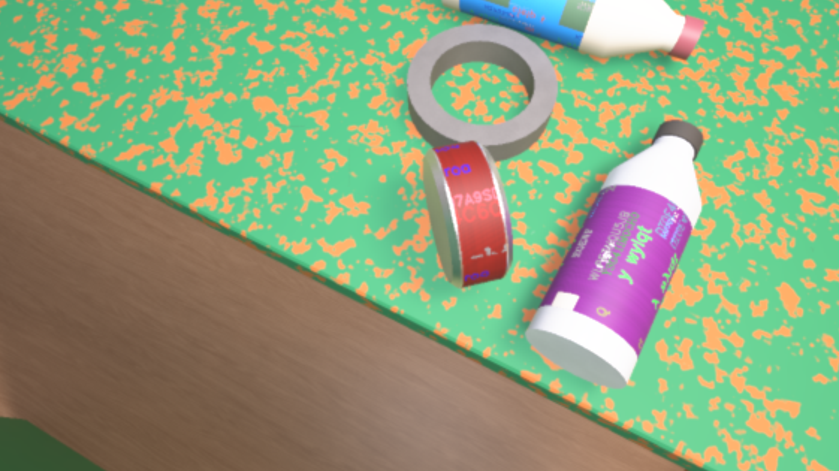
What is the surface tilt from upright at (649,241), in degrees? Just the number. 79
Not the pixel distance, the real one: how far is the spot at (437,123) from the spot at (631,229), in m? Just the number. 0.148
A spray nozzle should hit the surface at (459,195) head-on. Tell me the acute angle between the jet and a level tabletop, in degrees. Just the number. 81
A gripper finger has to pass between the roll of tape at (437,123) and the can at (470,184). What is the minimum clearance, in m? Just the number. 0.020
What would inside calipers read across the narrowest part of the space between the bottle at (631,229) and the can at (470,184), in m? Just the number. 0.025
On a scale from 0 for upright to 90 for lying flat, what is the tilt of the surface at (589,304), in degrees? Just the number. 73
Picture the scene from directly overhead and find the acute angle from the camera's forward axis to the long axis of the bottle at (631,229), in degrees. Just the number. 33
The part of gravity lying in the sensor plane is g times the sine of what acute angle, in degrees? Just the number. 22
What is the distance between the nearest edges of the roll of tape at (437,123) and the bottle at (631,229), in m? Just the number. 0.058
